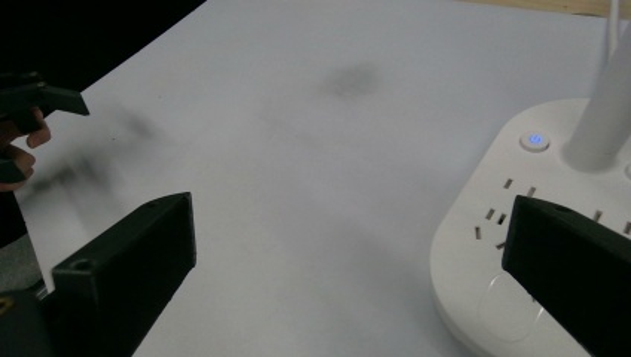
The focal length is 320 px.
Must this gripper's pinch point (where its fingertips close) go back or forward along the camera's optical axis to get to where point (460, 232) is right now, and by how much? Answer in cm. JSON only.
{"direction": "forward", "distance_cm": 7.1}

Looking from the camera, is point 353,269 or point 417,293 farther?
point 353,269

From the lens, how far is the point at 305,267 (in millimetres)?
233

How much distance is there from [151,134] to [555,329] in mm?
413

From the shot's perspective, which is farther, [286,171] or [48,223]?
[48,223]

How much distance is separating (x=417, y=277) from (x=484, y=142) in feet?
0.385

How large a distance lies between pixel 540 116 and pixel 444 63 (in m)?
0.121

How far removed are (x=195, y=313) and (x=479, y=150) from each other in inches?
9.62

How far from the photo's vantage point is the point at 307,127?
0.314 m

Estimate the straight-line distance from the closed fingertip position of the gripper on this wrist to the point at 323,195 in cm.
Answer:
15.1

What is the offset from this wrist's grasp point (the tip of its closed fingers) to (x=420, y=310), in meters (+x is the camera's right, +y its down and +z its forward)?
(0.055, 0.073, 0.081)

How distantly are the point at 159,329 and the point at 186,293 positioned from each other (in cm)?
3.0

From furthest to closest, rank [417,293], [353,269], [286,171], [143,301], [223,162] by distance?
[223,162] → [286,171] → [353,269] → [417,293] → [143,301]

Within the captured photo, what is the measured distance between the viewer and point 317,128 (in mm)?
309

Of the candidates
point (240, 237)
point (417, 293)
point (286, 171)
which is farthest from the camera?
point (286, 171)

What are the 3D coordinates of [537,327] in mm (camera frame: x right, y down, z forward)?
(103, 69, 148)

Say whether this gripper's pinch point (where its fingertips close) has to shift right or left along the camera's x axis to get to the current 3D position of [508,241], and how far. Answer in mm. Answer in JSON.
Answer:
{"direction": "right", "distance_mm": 46}

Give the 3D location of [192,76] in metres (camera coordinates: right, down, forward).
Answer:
(-0.167, -0.139, 0.442)

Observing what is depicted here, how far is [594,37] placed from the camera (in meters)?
0.271

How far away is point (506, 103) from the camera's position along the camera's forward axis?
0.259 m

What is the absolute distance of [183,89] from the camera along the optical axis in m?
0.429

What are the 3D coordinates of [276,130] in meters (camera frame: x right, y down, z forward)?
(-0.039, -0.048, 0.326)

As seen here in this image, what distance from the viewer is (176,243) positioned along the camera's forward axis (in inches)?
3.25

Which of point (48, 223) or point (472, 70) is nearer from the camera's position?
point (472, 70)

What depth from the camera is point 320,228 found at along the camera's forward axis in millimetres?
247

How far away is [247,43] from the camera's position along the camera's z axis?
446 mm

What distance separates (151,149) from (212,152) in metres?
0.091
